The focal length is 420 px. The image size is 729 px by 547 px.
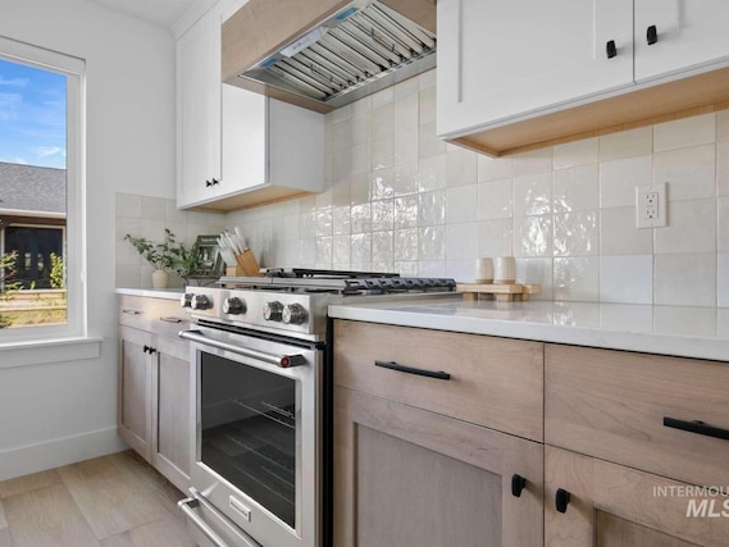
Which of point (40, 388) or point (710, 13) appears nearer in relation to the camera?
point (710, 13)

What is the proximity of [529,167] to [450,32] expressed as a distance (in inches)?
20.1

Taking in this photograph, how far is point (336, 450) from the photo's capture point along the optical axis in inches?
45.4

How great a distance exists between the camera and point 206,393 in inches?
63.9

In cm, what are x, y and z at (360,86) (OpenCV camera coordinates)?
(-2, -84, 190)

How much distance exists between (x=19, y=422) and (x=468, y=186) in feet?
8.49

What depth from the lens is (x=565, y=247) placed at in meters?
1.38

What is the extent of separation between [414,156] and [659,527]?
58.3 inches

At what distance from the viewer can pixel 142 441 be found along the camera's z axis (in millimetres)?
2209

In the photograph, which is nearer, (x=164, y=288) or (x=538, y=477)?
(x=538, y=477)

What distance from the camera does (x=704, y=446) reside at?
60 cm

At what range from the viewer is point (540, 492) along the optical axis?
767 millimetres

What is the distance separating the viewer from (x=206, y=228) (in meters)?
3.00

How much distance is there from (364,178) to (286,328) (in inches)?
40.2

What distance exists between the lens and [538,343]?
0.77 metres

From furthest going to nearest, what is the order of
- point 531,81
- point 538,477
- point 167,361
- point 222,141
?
point 222,141 > point 167,361 > point 531,81 > point 538,477

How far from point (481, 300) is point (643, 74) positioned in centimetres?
78

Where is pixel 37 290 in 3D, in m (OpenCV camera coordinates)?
(-1.85, 0.09, 2.42)

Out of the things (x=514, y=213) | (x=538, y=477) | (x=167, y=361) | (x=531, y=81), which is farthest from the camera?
(x=167, y=361)

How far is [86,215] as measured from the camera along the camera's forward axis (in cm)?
250

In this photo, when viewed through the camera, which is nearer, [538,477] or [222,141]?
[538,477]

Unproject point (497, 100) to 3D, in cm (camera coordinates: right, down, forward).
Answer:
(37, -48, 117)

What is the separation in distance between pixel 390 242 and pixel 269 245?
3.19 feet
